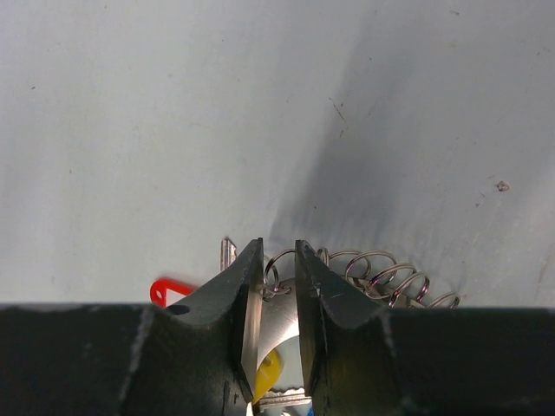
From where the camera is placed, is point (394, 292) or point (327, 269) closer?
point (327, 269)

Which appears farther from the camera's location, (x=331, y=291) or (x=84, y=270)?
(x=84, y=270)

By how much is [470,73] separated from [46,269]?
10.61 inches

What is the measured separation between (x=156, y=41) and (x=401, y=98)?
12.5cm

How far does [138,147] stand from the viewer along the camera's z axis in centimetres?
18.6

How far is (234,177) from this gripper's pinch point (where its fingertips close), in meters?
0.044

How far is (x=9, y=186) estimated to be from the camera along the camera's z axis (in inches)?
8.97

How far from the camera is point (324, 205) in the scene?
0.508 feet

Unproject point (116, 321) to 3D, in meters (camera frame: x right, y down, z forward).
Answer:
(-0.017, 0.011, 0.034)

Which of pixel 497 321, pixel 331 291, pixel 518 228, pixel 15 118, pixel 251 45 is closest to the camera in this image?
pixel 497 321

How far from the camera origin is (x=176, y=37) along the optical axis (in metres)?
0.168

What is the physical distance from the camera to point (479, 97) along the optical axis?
0.419ft

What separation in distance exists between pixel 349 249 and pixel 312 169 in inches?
1.57

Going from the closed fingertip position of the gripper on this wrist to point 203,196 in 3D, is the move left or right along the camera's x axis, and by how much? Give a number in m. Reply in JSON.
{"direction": "left", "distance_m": 0.039}

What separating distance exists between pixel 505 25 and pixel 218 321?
140 mm

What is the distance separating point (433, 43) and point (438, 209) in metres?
0.065

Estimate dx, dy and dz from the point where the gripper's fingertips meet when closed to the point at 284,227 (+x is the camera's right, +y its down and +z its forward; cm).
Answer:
(0.2, -0.8, 1.4)

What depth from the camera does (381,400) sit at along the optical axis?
0.035 m

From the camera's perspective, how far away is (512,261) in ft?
0.433

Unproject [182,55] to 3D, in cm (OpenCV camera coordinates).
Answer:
(-4.9, -7.7, 16.8)

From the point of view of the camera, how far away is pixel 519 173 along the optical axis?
0.127 metres

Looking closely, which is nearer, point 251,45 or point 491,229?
point 491,229

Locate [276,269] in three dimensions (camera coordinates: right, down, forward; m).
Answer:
(-0.003, 0.029, 0.167)

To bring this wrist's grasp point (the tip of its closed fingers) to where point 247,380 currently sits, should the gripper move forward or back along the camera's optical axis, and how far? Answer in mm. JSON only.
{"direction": "back", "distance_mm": 63}

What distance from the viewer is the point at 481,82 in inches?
4.98

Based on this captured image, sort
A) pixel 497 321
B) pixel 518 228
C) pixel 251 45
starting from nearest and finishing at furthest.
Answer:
pixel 497 321 → pixel 518 228 → pixel 251 45

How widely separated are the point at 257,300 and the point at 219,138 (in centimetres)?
8.7
